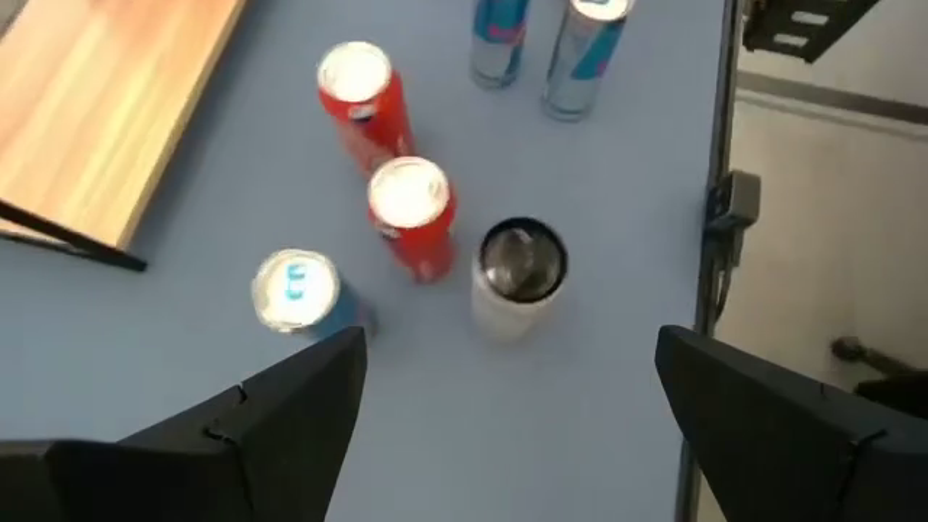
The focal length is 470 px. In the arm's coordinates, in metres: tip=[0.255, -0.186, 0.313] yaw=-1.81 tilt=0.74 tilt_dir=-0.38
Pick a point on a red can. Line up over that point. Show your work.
Red can: at (355, 74)
Where the gripper would land: (434, 424)
Offset right in the picture ≈ -0.073 m
Offset up in the picture ≈ 0.241 m
Picture right, in the arm's axes = (cos(yaw), sin(yaw)) = (cos(-1.81), sin(-1.81)) = (-0.237, -0.972)
Picture up, in the arm's axes = (-sin(yaw), cos(yaw)) = (0.972, -0.237)
Move = offset right · picture right + offset up · picture up = -0.073 · (-0.237, -0.972) + 0.241 · (0.972, -0.237) = (0.252, 0.014) m
Goal = tip + move = (0.255, -0.186) + (0.252, 0.014) = (0.507, -0.172) m
Length of the move = √(0.252² + 0.014²) = 0.252 m
Lined up before the move (within 0.02 m)? 0.252 ≥ 0.02, so no
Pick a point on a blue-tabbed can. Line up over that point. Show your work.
Blue-tabbed can: at (598, 42)
Where the gripper would land: (434, 424)
Offset right in the picture ≈ 0.119 m
Offset up in the picture ≈ 0.289 m
Picture right, in the arm's axes = (cos(yaw), sin(yaw)) = (cos(-1.81), sin(-1.81)) = (-0.237, -0.972)
Picture up, in the arm's axes = (-sin(yaw), cos(yaw)) = (0.972, -0.237)
Move = offset right · picture right + offset up · picture up = 0.119 · (-0.237, -0.972) + 0.289 · (0.972, -0.237) = (0.253, -0.184) m
Goal = tip + move = (0.255, -0.186) + (0.253, -0.184) = (0.508, -0.370) m
Length of the move = √(0.253² + (-0.184)²) = 0.313 m
Lined up before the move (within 0.02 m)? 0.313 ≥ 0.02, so no
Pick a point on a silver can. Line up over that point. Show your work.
Silver can: at (519, 260)
Where the gripper would land: (434, 424)
Offset right in the picture ≈ 0.040 m
Offset up in the picture ≈ 0.086 m
Picture right, in the arm's axes = (cos(yaw), sin(yaw)) = (cos(-1.81), sin(-1.81)) = (-0.237, -0.972)
Picture up, in the arm's axes = (-sin(yaw), cos(yaw)) = (0.972, -0.237)
Move = offset right · picture right + offset up · picture up = 0.040 · (-0.237, -0.972) + 0.086 · (0.972, -0.237) = (0.074, -0.059) m
Goal = tip + move = (0.255, -0.186) + (0.074, -0.059) = (0.329, -0.245) m
Length of the move = √(0.074² + (-0.059)²) = 0.095 m
Lined up before the move (within 0.02 m)? 0.095 ≥ 0.02, so no
